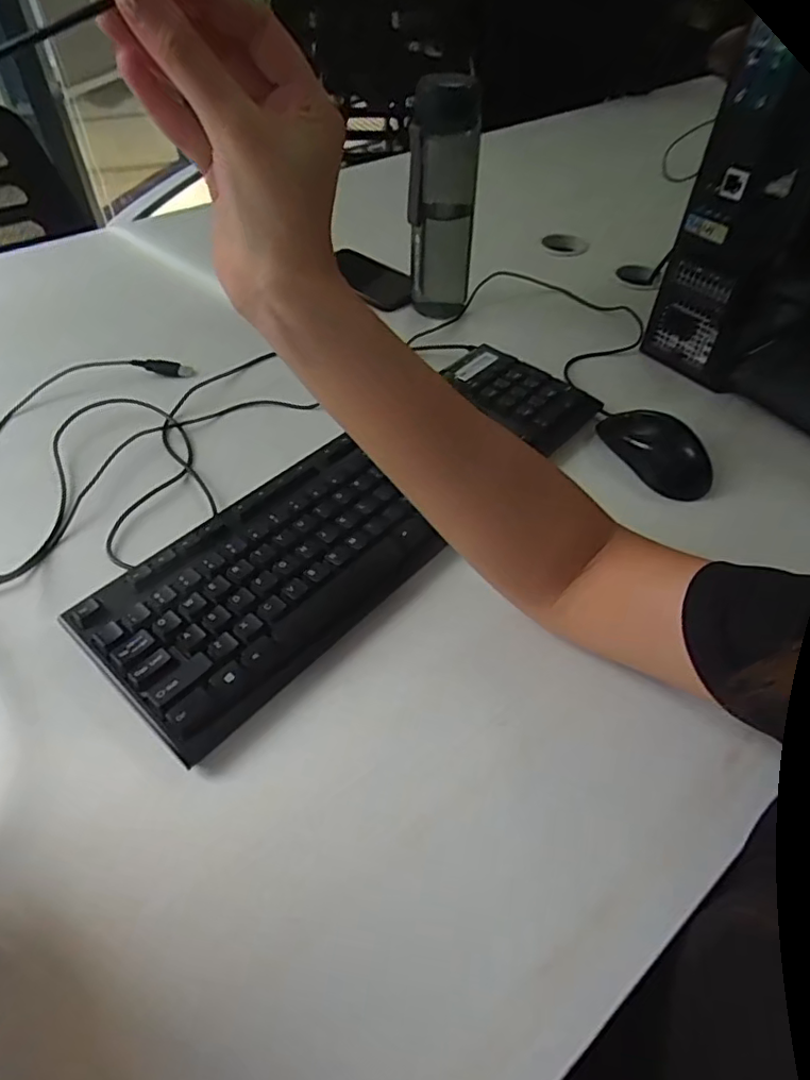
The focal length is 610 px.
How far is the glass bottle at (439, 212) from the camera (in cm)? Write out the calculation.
Edge pixels: (448, 73), (437, 319)
Real span ≈ 24.7 cm
Apparent span = √((448 - 437)² + (319 - 73)²) = 246 px
Distance = focal length × real span / apparent span = 610 × 24.7 / 246 = 61.2 cm
